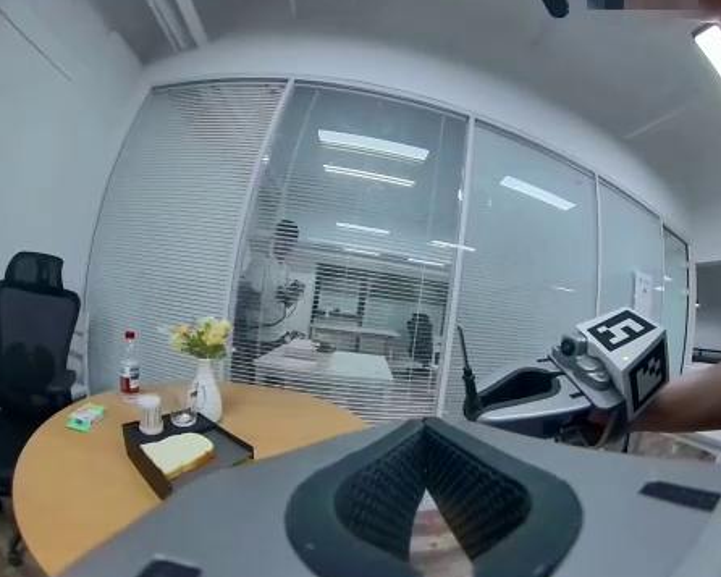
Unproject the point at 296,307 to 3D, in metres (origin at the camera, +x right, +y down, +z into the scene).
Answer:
(-0.306, 0.092, 1.179)

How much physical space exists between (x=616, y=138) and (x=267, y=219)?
2939 mm

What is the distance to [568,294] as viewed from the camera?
3.822 ft

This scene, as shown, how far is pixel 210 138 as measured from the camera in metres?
1.235

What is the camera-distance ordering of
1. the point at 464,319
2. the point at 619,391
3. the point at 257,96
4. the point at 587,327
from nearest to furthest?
the point at 619,391 < the point at 587,327 < the point at 464,319 < the point at 257,96

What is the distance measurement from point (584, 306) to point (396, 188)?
141.0cm

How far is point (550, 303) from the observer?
1162 millimetres

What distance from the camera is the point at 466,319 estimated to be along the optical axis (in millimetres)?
1159

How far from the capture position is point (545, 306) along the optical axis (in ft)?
3.812

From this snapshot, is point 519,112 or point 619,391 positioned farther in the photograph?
point 519,112

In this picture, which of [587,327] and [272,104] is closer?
[587,327]

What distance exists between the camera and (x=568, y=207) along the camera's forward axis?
1204mm

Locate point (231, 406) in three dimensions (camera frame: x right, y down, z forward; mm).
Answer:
(-477, 416, 816)

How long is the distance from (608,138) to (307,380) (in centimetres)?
299.4

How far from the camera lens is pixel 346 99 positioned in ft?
4.081

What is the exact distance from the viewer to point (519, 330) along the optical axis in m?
1.154

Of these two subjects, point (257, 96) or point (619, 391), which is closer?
point (619, 391)

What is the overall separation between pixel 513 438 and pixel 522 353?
1.401 metres

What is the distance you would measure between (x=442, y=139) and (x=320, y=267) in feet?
3.254

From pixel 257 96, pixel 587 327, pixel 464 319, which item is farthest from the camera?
pixel 257 96

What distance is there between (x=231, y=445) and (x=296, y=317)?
713 millimetres

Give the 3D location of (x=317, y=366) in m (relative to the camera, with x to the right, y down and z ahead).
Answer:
(-0.212, 0.369, 1.159)

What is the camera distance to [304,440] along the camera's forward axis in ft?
2.207
